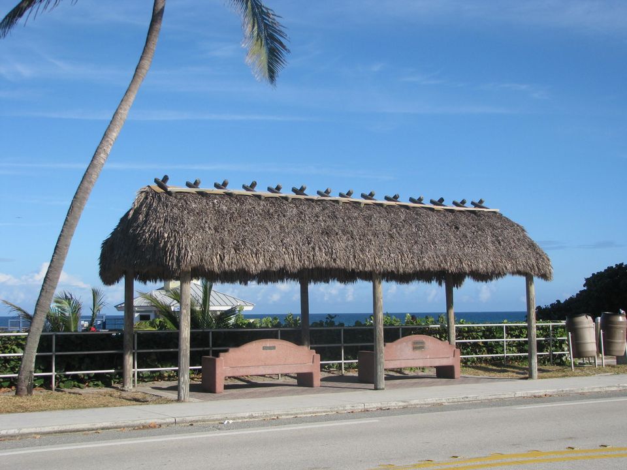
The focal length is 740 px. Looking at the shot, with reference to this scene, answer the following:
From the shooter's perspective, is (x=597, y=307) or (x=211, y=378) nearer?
(x=211, y=378)

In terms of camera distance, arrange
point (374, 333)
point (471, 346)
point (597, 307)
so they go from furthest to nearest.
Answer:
point (597, 307) → point (471, 346) → point (374, 333)

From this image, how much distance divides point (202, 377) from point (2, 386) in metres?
4.11

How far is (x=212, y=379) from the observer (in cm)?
1537

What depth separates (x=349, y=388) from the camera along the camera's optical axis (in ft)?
54.0

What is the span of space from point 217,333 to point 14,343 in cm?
510

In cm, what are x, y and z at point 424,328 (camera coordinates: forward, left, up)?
(2152, -324, -274)

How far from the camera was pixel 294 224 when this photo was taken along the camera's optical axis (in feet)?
51.1

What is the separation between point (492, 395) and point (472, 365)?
669 cm

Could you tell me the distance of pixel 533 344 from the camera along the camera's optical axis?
18.2m

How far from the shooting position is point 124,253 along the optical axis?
14.5 m

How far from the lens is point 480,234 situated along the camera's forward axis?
1778cm

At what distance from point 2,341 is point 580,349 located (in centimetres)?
1461

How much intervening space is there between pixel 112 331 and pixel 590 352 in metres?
12.7

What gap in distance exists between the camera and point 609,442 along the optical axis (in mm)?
9219

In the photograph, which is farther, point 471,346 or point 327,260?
point 471,346

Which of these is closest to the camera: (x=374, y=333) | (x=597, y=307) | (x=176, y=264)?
(x=176, y=264)

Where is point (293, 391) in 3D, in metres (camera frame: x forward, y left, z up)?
(15.82, 0.43, -3.38)

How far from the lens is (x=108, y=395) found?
49.2ft

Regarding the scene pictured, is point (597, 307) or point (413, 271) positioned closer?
point (413, 271)

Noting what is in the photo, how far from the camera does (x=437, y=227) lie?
17.4m

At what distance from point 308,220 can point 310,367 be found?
10.9 feet

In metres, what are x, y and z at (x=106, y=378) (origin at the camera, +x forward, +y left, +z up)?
(16.64, 4.69, -3.26)
